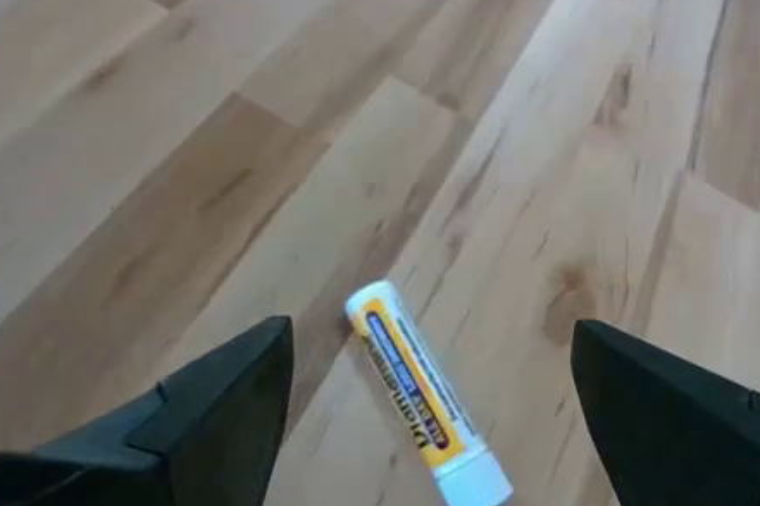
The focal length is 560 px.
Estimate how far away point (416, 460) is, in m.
0.17
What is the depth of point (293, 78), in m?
0.23
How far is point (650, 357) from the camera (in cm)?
8.6
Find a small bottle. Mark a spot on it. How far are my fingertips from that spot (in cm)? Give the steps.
Where the fingertips would meet: pixel (444, 346), depth: about 11.0 cm
Small bottle: pixel (476, 487), depth: about 16.3 cm
Ahead = object depth - fingertip depth = 16.3 - 11.0 = 5.3 cm
Right of the fingertips: about 1.4 cm
Down from the fingertips: about 5.1 cm
Distance = sqrt(ahead^2 + right^2 + down^2) = sqrt(5.3^2 + 1.4^2 + 5.1^2) = 7.5 cm
